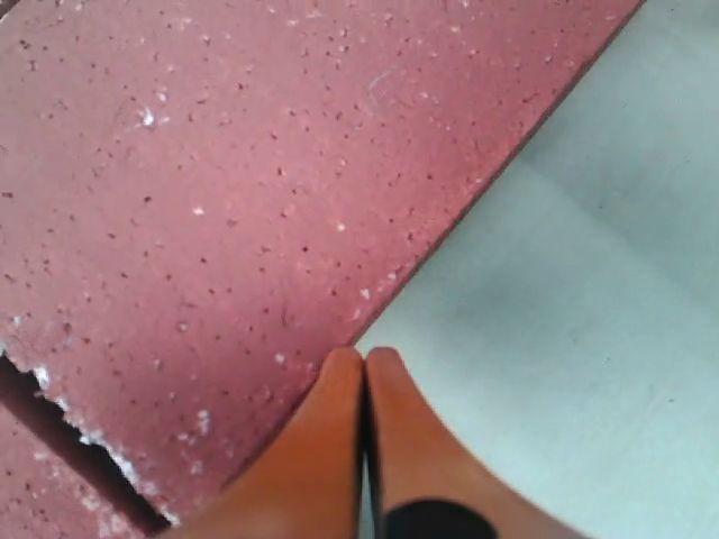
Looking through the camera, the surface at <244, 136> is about 133 mm away.
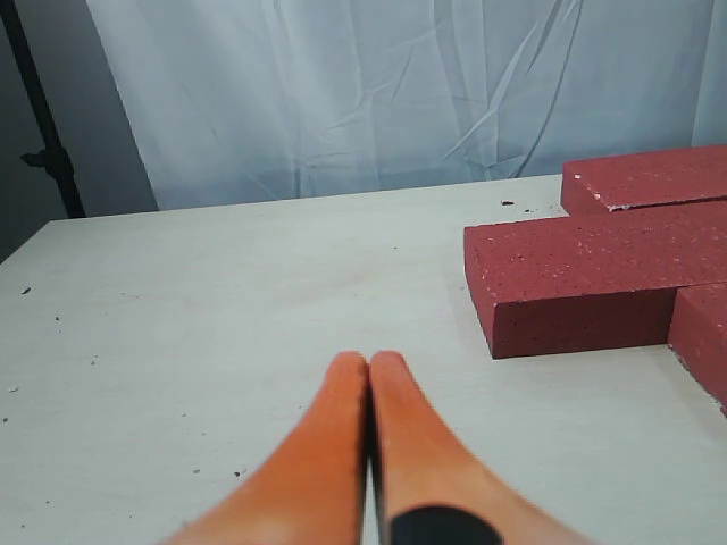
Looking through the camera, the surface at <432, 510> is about 64 mm away.
